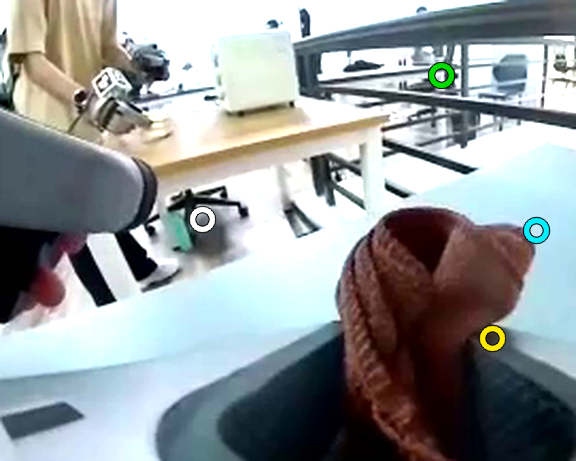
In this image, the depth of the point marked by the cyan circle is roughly 225 millimeters.
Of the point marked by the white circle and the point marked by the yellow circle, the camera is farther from the point marked by the white circle.
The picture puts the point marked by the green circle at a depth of 2128 millimeters.
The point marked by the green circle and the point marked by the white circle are 2084 millimeters apart.
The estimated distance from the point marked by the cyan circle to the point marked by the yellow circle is 236 millimeters.
